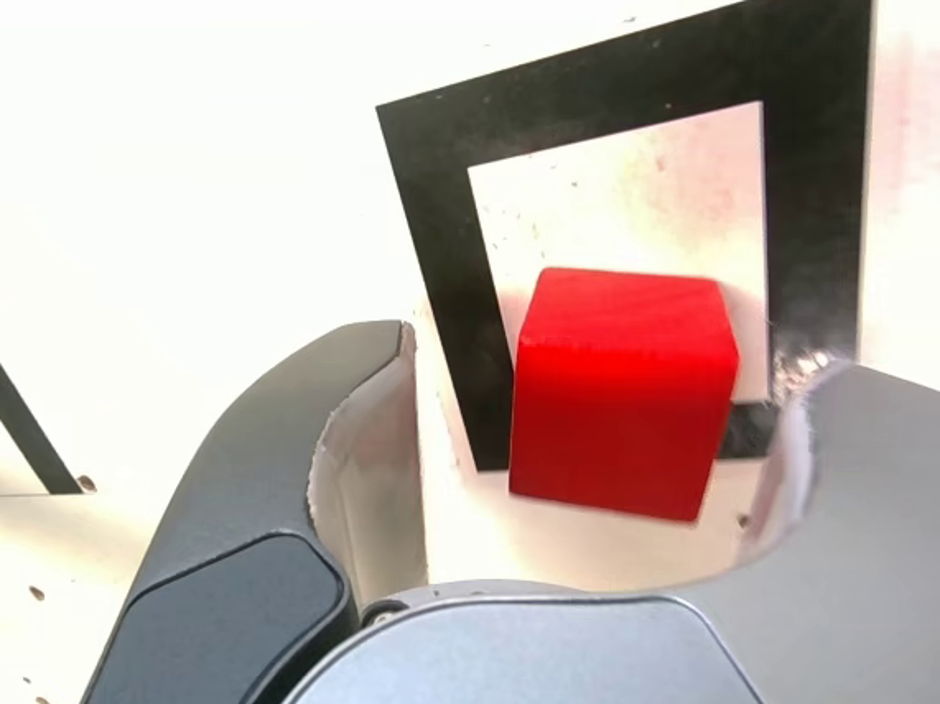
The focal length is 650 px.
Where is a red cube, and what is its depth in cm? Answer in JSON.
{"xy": [621, 393], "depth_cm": 12.1}
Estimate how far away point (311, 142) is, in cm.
15.7
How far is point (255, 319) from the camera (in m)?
0.190
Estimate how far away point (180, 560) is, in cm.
7.2
